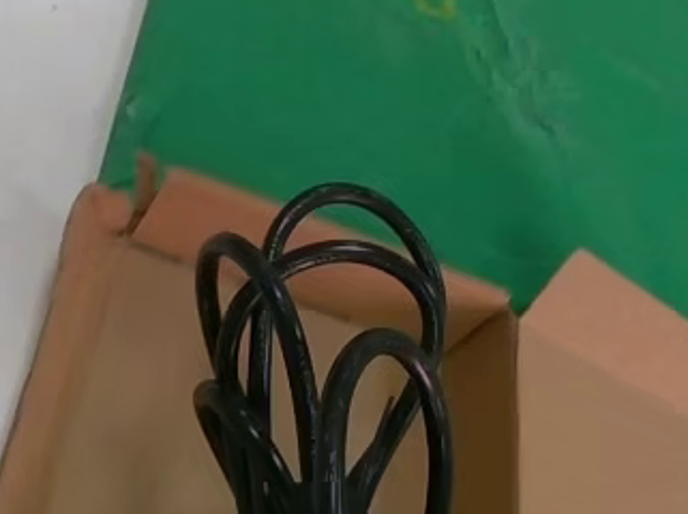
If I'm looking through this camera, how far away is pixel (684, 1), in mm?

684 millimetres.

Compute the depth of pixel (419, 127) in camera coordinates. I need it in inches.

19.2 inches.

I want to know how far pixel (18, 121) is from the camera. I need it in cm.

37.6 centimetres.

